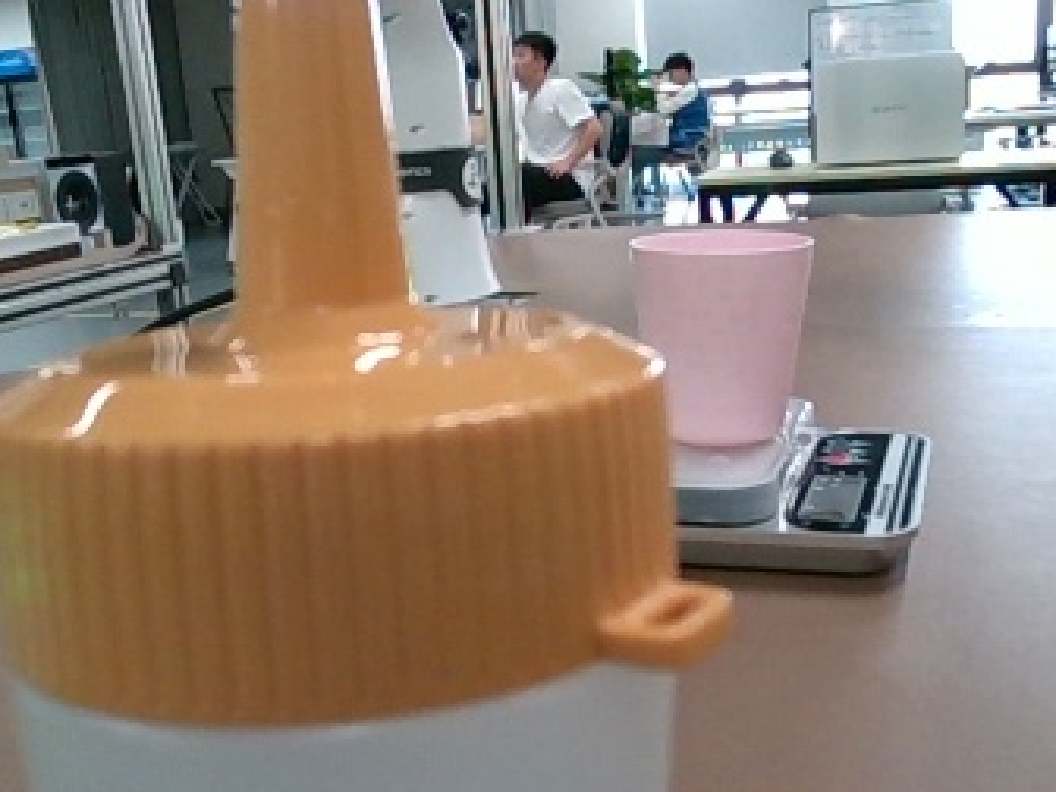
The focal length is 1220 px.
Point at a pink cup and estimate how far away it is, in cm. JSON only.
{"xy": [718, 293], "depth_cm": 48.6}
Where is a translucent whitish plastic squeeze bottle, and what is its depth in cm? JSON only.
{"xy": [350, 608], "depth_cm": 7.7}
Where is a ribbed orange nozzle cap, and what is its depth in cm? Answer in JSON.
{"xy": [341, 501], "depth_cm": 7.6}
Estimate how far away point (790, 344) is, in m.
0.51
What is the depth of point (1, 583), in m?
0.09
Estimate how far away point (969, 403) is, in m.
0.70
